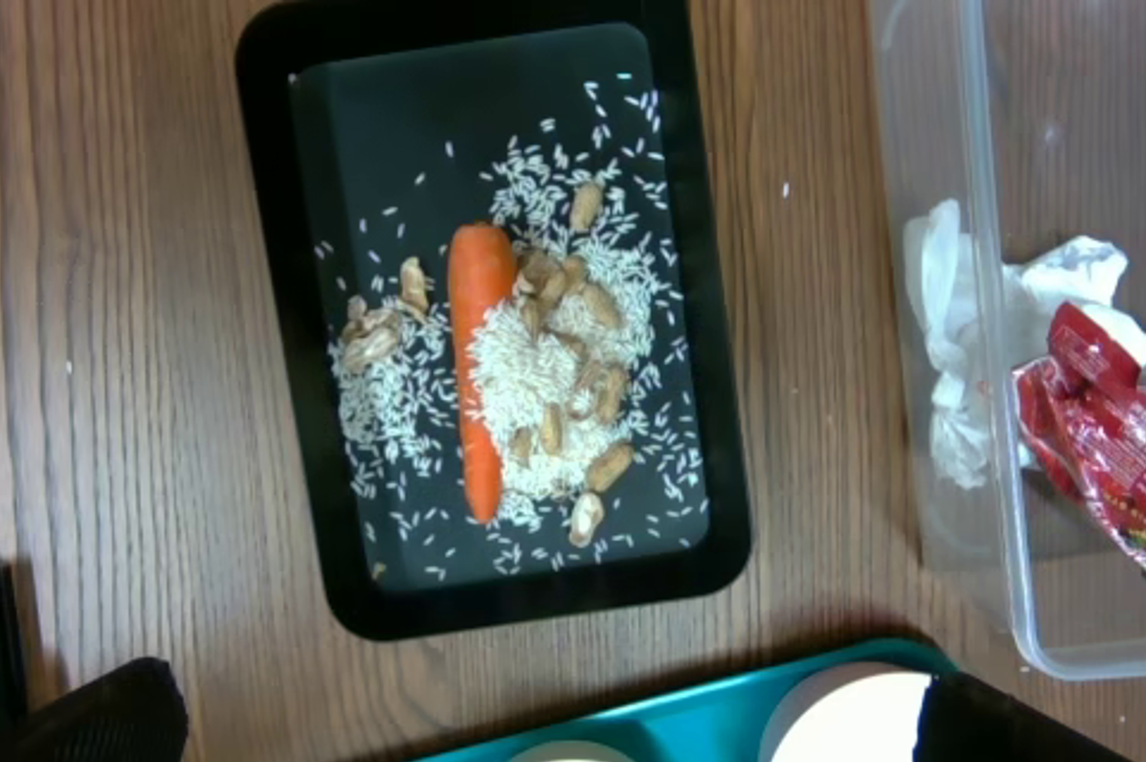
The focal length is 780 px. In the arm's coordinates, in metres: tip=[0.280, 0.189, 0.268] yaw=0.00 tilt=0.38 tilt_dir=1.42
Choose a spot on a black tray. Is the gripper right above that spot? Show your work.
Black tray: at (303, 358)
Where the gripper would land: (518, 458)
Gap right in the picture ≈ -0.098 m
Gap up in the picture ≈ 0.044 m
Picture right, in the arm's axes = (cos(yaw), sin(yaw)) = (cos(0.00), sin(0.00)) = (1.000, 0.000)
Picture up, in the arm's axes = (-sin(yaw), cos(yaw)) = (0.000, 1.000)
Move = gap right × picture right + gap up × picture up = -0.098 × (1.000, 0.000) + 0.044 × (0.000, 1.000) = (-0.098, 0.044) m
Target = tip + move = (0.280, 0.189) + (-0.098, 0.044) = (0.182, 0.233) m
Distance to move = √((-0.098)² + 0.044²) = 0.107 m
Lined up (within 0.02 m)? 0.107 ≥ 0.02, so no
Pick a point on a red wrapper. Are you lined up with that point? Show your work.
Red wrapper: at (1135, 453)
Where the gripper would land: (518, 458)
Gap right in the picture ≈ 0.244 m
Gap up in the picture ≈ 0.009 m
Picture right, in the arm's axes = (cos(yaw), sin(yaw)) = (cos(0.00), sin(0.00)) = (1.000, 0.000)
Picture up, in the arm's axes = (-sin(yaw), cos(yaw)) = (0.000, 1.000)
Move = gap right × picture right + gap up × picture up = 0.244 × (1.000, 0.000) + 0.009 × (0.000, 1.000) = (0.244, 0.009) m
Target = tip + move = (0.280, 0.189) + (0.244, 0.009) = (0.524, 0.198) m
Distance to move = √(0.244² + 0.009²) = 0.244 m
Lined up (within 0.02 m)? 0.244 ≥ 0.02, so no
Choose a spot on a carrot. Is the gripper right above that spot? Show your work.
Carrot: at (480, 284)
Where the gripper would land: (518, 458)
Gap right in the picture ≈ -0.016 m
Gap up in the picture ≈ 0.076 m
Picture right, in the arm's axes = (cos(yaw), sin(yaw)) = (cos(0.00), sin(0.00)) = (1.000, 0.000)
Picture up, in the arm's axes = (-sin(yaw), cos(yaw)) = (0.000, 1.000)
Move = gap right × picture right + gap up × picture up = -0.016 × (1.000, 0.000) + 0.076 × (0.000, 1.000) = (-0.016, 0.076) m
Target = tip + move = (0.280, 0.189) + (-0.016, 0.076) = (0.264, 0.265) m
Distance to move = √((-0.016)² + 0.076²) = 0.078 m
Lined up (within 0.02 m)? 0.078 ≥ 0.02, so no
